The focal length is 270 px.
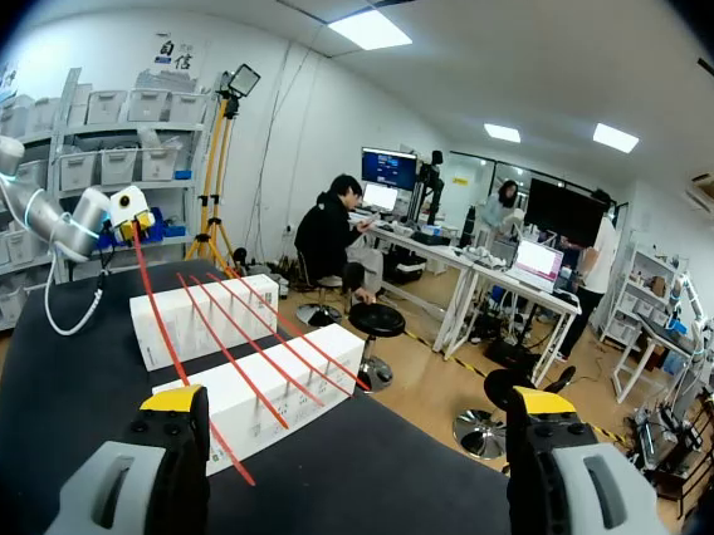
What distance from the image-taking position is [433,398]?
1.44 meters

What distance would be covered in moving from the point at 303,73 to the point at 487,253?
2.70 metres

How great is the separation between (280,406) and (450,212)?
231.31 inches

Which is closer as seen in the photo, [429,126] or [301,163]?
[301,163]

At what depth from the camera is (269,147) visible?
2.50m

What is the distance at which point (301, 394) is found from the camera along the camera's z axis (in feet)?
0.95

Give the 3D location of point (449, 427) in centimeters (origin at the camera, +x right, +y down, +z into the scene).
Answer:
(51.8, 89.2, 122.2)

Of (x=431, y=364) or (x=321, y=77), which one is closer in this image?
(x=431, y=364)

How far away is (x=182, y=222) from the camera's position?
1917 millimetres

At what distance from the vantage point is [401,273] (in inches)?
127.29

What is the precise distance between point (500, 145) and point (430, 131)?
1.49 metres

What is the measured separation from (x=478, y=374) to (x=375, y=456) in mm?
1764

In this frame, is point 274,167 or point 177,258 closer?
point 177,258

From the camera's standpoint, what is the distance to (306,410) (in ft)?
1.01

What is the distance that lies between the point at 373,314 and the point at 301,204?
6.814 feet

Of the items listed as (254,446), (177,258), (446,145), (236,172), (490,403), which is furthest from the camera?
(446,145)

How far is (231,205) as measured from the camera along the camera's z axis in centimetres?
241.2

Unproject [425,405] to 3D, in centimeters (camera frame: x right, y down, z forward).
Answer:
(40.7, 81.4, 138.5)

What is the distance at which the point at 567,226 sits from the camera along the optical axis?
1452 millimetres

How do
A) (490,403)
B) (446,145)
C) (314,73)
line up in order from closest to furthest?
(490,403) → (314,73) → (446,145)

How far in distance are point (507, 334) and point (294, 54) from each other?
378.4 centimetres

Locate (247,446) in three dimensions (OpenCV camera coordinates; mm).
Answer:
(-130, 209, 239)

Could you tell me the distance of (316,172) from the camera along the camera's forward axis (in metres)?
3.11
